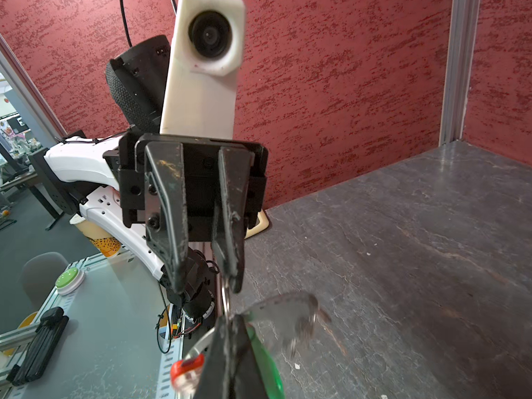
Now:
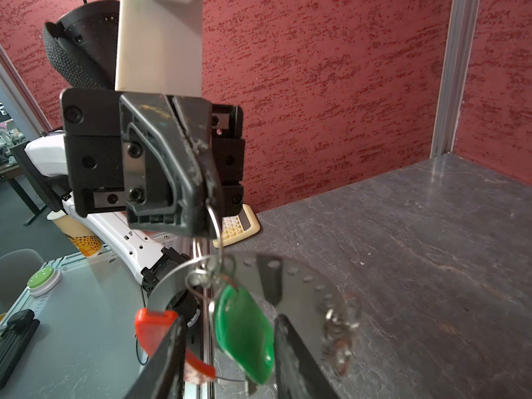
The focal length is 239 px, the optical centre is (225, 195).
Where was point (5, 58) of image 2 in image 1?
[24, 75]
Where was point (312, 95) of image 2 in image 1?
[315, 92]
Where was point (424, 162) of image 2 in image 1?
[432, 151]
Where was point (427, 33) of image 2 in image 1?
[429, 22]
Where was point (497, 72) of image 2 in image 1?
[503, 57]
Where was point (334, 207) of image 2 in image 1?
[341, 201]
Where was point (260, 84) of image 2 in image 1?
[263, 85]
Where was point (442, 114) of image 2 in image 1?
[448, 101]
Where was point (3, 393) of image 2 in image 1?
[41, 381]
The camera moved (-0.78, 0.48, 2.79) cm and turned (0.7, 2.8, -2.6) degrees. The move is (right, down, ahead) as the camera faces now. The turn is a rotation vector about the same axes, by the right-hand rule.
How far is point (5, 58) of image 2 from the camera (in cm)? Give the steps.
Same point in image 1: (24, 75)
Lens distortion: small, but non-square pixels can throw off triangulation
Depth ~ 52.2 cm
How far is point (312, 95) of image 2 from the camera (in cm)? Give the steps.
Same point in image 1: (315, 92)
Lens distortion: small, but non-square pixels can throw off triangulation
Depth ~ 61.4 cm
